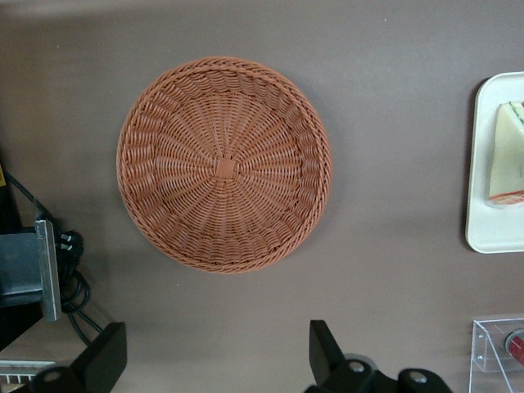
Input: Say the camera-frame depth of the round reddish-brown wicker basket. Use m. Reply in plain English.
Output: Roughly 0.471 meters from the viewpoint.
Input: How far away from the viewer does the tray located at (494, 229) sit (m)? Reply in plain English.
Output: Approximately 0.493 meters.
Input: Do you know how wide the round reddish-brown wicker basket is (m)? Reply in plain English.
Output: That'd be about 0.292 meters.
